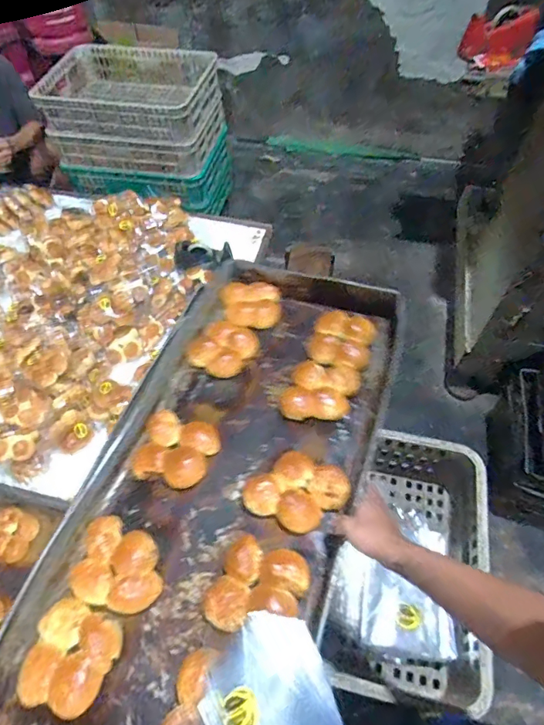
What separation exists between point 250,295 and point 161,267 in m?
0.812

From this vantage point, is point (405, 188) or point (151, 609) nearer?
point (151, 609)

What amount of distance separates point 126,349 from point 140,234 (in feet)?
1.604

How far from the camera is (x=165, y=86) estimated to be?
6.263 ft

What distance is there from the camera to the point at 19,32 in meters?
1.993

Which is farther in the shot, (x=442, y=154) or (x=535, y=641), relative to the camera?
(x=442, y=154)

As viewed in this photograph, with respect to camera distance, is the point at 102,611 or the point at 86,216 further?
the point at 86,216

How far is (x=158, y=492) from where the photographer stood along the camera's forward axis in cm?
69.1

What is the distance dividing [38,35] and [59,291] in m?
1.426

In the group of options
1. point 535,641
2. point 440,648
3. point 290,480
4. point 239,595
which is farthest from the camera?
point 440,648

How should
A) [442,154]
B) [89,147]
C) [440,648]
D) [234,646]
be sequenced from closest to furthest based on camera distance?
[234,646] < [440,648] < [89,147] < [442,154]

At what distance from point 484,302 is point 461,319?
0.536ft

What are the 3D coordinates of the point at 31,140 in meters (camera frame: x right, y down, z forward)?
(-1.001, -0.922, 1.886)

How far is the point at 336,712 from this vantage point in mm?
485

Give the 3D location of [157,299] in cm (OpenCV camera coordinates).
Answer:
(-37.9, -20.9, 149.9)

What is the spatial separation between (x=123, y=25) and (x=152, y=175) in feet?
3.408

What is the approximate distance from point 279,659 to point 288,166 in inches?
99.45

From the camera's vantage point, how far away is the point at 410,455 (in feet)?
2.922

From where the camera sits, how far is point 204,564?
2.073 feet

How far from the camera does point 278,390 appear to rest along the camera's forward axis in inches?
30.87

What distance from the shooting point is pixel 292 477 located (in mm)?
666

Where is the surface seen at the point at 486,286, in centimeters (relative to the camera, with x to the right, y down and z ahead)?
(67.4, -23.7, 144.7)

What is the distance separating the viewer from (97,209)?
1675mm
